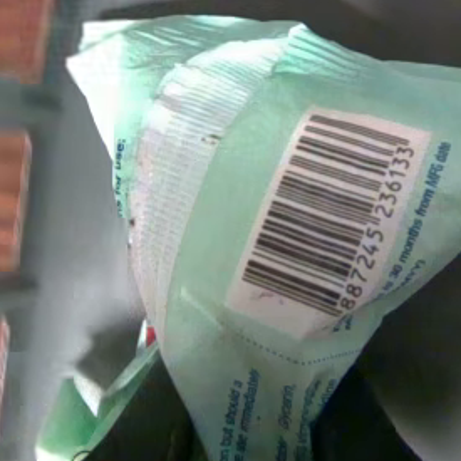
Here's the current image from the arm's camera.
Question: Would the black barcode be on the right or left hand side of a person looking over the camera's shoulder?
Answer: right

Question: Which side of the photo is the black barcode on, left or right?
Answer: right

